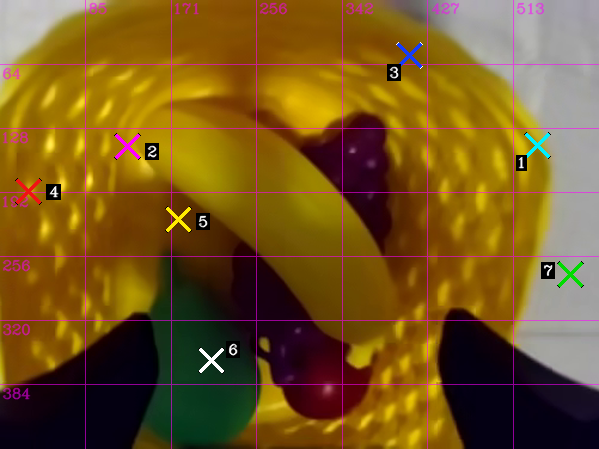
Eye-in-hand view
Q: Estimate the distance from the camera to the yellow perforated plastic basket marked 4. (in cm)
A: ~12.7cm
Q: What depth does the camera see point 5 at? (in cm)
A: ~22.2cm
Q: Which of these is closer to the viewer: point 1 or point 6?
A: point 1
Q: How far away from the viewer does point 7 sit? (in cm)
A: ~27.6cm
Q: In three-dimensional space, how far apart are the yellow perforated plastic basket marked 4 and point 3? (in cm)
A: ~12.9cm
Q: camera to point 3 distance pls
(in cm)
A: ~14.3cm
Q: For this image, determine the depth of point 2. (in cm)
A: ~19.4cm
